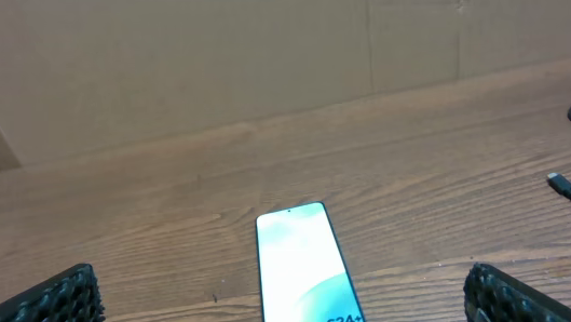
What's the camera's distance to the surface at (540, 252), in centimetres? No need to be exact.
29 centimetres
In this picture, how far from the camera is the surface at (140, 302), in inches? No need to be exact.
13 inches
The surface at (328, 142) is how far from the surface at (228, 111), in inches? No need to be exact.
8 inches
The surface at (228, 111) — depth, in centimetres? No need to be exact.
62 centimetres
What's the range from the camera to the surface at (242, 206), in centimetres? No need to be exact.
41 centimetres
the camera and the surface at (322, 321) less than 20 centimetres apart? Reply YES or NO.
NO
